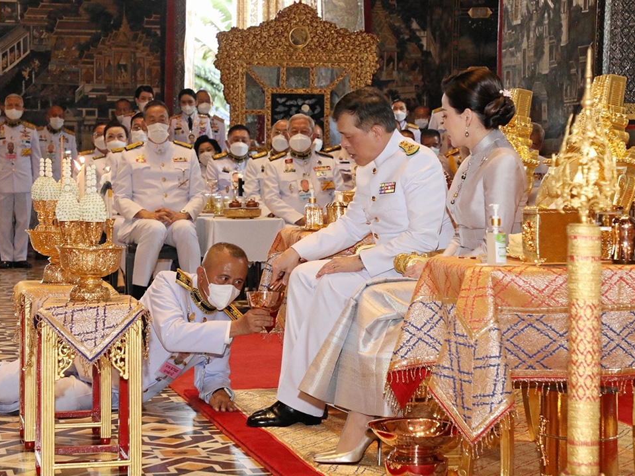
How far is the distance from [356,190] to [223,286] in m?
0.81

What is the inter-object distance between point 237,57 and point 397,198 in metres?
8.77

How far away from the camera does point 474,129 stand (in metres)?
3.70

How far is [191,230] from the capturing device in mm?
8577

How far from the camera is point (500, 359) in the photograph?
272 cm

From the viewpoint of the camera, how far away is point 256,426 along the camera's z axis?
428 centimetres

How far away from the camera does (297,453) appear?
383 cm

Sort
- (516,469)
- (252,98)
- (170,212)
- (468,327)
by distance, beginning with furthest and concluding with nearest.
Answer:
(252,98), (170,212), (516,469), (468,327)

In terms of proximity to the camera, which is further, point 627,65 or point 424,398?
point 627,65

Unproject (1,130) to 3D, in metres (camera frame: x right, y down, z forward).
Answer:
(-4.31, -1.47, 13.11)

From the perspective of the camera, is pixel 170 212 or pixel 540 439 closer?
pixel 540 439

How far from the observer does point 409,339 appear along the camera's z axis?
3.06 m

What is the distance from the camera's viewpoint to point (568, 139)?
2991 mm

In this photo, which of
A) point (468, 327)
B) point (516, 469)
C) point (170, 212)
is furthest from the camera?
point (170, 212)

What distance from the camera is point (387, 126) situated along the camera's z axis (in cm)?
429

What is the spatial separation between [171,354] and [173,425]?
0.32 meters

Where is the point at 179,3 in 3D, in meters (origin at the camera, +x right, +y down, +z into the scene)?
(-2.12, -3.61, 14.84)

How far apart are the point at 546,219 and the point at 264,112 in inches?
401

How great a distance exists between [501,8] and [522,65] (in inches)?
62.9

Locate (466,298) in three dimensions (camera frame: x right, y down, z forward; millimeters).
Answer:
(428, 174, 2781)

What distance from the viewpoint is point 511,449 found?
298 centimetres

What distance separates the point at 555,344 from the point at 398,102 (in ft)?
33.9

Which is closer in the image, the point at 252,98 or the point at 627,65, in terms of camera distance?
the point at 627,65
